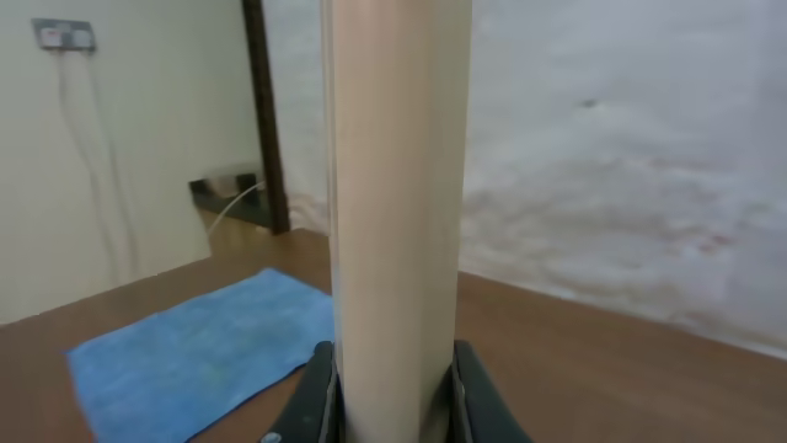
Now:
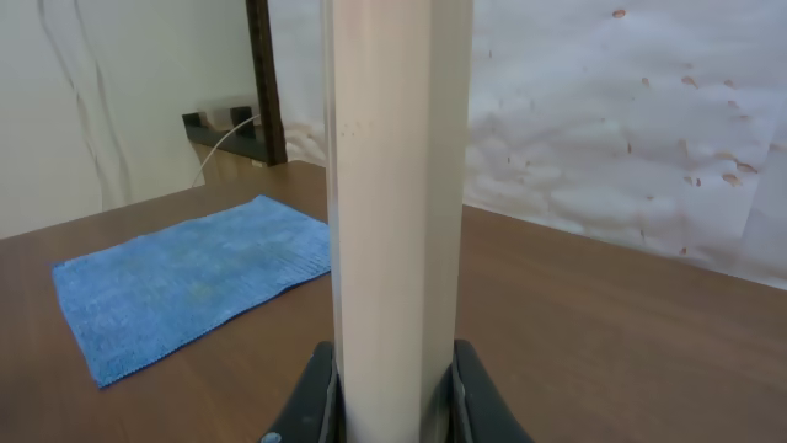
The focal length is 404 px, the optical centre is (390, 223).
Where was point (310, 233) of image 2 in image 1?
[316, 307]
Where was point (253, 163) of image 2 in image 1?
[258, 228]
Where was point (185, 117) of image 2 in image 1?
[191, 184]
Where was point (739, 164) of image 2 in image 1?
[714, 237]
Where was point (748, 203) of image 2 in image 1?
[726, 273]
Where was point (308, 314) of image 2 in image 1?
hidden
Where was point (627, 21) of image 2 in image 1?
[602, 111]
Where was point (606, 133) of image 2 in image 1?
[590, 208]
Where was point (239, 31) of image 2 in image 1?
[243, 103]
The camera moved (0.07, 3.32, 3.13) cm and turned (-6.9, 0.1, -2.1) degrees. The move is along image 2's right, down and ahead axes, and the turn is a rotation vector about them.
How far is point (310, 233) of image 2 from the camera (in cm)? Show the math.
Same point in image 1: (316, 307)
Lens distortion: small
Without the rotation = (316, 307) rotated by (6.9, -0.1, 2.1) degrees = (314, 255)
Disparity in y = 255 − 233 = 22 px
Pixels from centre = 255 − 223 = 32 px
Depth = (focal length × move down − pixels from centre × move ahead) ÷ disparity = (404 × 3.32 − 32 × 3.13) ÷ 22 = (1341.28 − 100.16) ÷ 22 = 1241.12 ÷ 22 = 56.4 cm
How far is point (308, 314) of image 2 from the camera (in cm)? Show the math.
Same point in image 1: hidden, so can't triangulate
Depth by eye ≈ 39.2 cm
